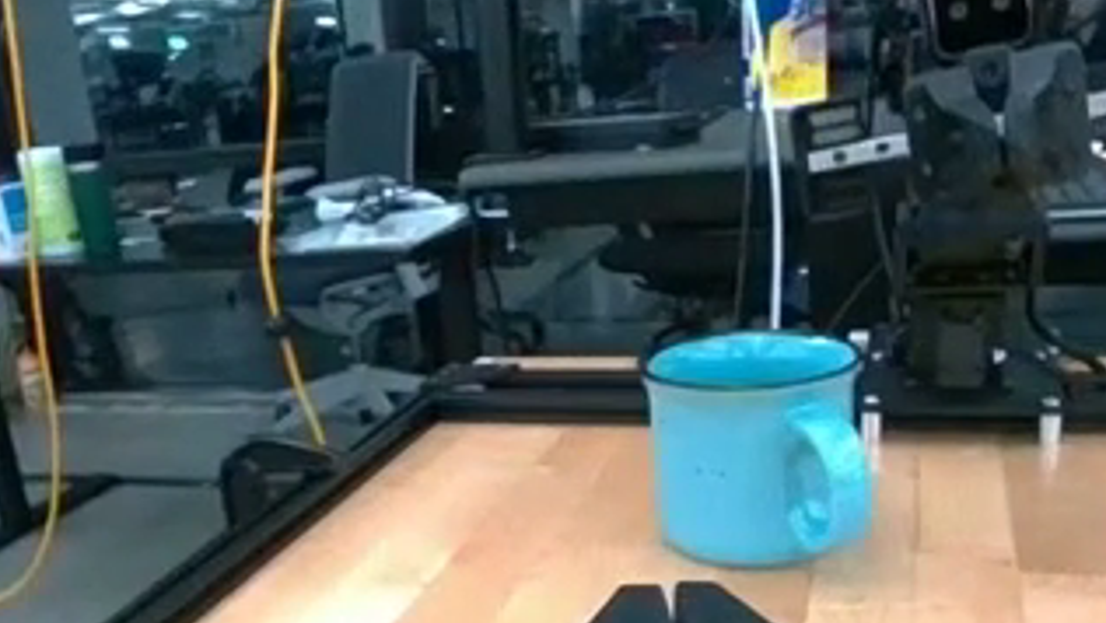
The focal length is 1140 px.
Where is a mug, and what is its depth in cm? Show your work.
Pixel: (750, 390)
Edge pixels: (656, 458), (858, 439)
Size in the image = √((858 - 656)² + (458 - 439)²) = 203 px
Physical size ≈ 9.7 cm
Distance from the camera = focal length · physical size / size in the image = 1140 · 9.7 / 203 = 54.5 cm
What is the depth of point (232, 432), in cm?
327.5
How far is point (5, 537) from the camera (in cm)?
277.1
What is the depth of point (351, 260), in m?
2.034
